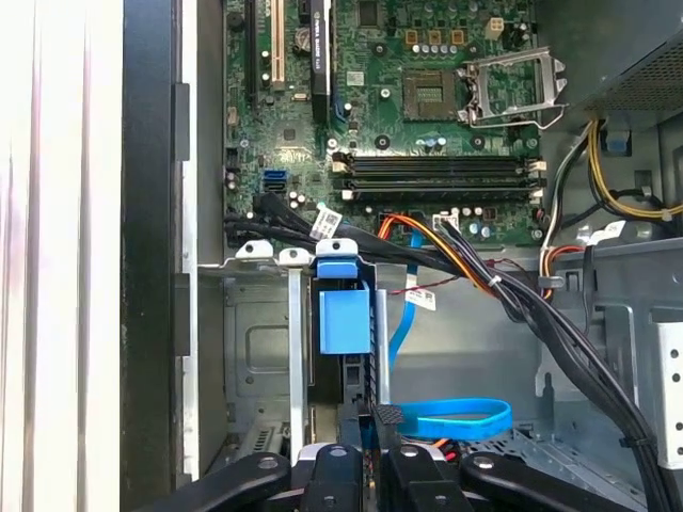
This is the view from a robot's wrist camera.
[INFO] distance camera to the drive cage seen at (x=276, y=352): 32.6 cm
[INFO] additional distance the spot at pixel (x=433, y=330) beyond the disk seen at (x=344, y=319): 16.0 cm
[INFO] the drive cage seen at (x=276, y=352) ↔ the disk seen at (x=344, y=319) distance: 16.5 cm
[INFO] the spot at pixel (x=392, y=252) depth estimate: 25.7 cm
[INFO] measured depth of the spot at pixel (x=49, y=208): 33.0 cm
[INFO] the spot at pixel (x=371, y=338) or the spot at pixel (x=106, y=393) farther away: The spot at pixel (x=106, y=393)
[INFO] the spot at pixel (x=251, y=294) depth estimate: 32.8 cm
